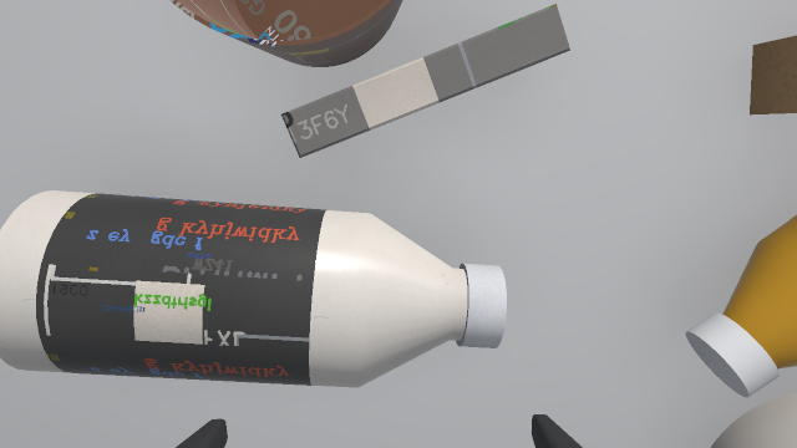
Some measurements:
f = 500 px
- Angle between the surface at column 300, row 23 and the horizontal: 0°
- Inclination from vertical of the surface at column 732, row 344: 41°
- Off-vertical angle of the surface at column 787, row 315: 44°
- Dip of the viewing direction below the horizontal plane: 79°
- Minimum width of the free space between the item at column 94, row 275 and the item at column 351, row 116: 1.8cm
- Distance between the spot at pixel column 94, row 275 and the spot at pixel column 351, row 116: 9.0cm
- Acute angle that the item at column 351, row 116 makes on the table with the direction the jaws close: 20°
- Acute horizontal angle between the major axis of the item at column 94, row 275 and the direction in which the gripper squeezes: 6°
